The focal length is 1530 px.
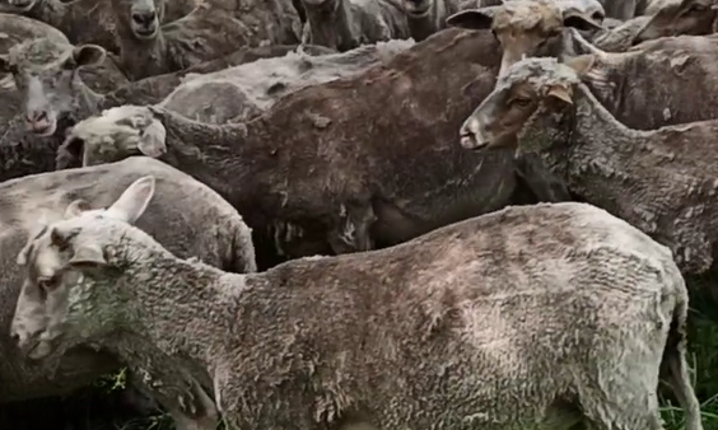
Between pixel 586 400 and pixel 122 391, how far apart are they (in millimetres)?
2227

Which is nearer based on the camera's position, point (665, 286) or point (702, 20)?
point (665, 286)

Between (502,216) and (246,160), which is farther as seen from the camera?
(246,160)

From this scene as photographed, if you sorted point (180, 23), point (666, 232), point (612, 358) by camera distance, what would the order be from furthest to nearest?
1. point (180, 23)
2. point (666, 232)
3. point (612, 358)

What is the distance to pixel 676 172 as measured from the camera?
5.37 meters

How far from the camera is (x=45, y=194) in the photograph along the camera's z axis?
16.8ft

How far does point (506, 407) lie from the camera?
4.09m

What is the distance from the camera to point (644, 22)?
7156mm

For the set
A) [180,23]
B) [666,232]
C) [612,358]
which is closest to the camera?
[612,358]

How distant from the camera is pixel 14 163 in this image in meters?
6.67

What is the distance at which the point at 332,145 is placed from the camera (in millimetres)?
6047

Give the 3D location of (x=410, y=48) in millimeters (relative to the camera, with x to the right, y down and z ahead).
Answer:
(222, -715, 6550)

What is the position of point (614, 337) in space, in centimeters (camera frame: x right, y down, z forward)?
(67, 32, 403)

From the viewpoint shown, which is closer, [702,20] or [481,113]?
[481,113]

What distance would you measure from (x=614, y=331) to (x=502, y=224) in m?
0.47

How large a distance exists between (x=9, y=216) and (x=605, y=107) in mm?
2516

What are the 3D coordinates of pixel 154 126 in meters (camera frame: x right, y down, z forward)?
(-0.78, -0.34, 5.88)

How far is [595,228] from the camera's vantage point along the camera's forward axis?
417 cm

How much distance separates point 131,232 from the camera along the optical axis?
4447mm

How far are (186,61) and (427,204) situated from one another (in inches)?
96.2

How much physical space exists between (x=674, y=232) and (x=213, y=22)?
3.70 metres

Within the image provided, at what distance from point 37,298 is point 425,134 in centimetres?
214

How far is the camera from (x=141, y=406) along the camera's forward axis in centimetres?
563
